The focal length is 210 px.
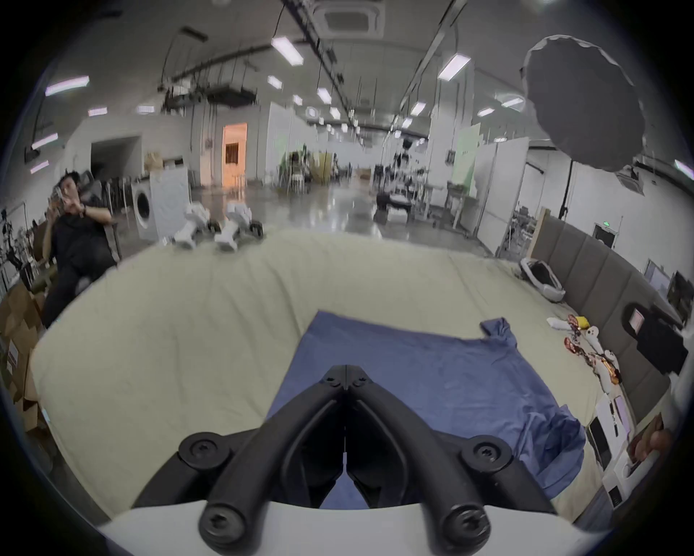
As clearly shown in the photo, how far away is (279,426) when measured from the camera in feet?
0.191

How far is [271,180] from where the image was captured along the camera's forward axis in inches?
235.97

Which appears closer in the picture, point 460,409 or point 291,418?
point 291,418

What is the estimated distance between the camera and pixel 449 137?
172.23 inches

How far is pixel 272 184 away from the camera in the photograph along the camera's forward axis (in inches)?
234.16

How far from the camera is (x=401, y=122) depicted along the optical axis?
5.601 m

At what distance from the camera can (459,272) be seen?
2.393 feet

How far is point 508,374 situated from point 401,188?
4305mm

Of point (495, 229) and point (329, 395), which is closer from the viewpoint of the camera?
point (329, 395)

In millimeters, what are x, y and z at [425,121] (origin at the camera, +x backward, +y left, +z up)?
(-5285, -2650, 5342)

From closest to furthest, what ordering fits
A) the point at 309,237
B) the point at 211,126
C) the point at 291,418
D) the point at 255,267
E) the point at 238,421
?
the point at 291,418 → the point at 238,421 → the point at 255,267 → the point at 309,237 → the point at 211,126

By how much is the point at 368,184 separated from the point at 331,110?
3.190 meters

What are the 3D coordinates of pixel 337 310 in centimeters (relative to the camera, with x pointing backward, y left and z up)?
(-46.3, 2.3, -7.1)

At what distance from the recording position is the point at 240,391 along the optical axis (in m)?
0.256

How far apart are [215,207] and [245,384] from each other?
4.594 m

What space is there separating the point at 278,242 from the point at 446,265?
684mm

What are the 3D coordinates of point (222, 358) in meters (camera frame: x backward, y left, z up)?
(-0.301, 0.220, -0.140)

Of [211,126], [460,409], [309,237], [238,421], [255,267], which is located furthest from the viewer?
[211,126]

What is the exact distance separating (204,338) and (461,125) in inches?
267.32

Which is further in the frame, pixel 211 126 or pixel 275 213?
pixel 211 126

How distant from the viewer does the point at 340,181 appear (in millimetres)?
6302

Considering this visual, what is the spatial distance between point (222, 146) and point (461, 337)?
8.104 m

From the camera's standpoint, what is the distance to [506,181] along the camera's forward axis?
6.954 ft
